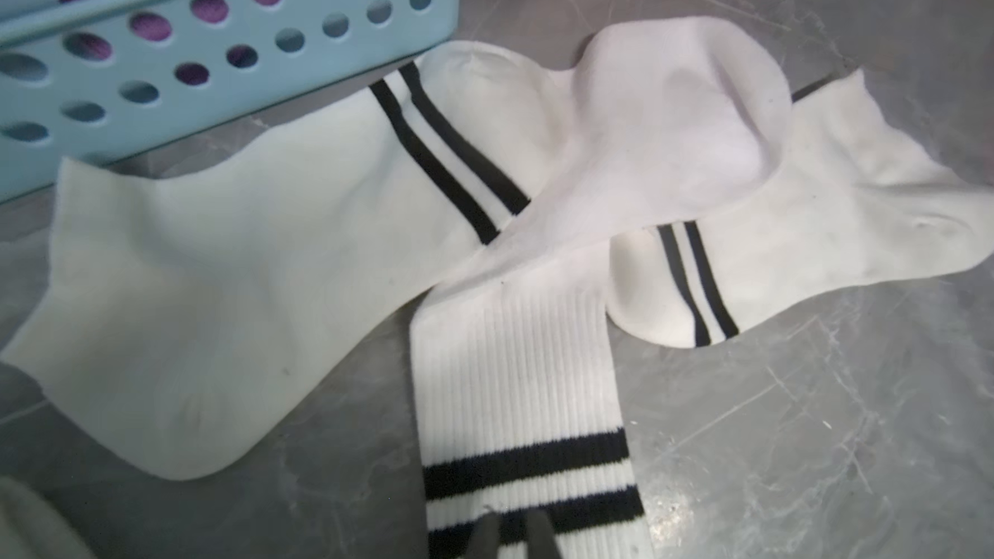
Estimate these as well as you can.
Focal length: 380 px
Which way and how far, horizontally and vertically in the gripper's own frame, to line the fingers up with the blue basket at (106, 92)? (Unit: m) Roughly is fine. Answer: 0.12m to the left, then 0.09m up.
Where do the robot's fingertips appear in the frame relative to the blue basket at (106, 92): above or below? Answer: Below.
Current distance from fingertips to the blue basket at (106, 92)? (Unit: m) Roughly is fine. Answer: 0.17m.
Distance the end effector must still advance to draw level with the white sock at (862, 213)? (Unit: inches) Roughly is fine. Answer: 4in.
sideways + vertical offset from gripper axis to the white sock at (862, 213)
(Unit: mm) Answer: 146mm to the right, then 54mm up.
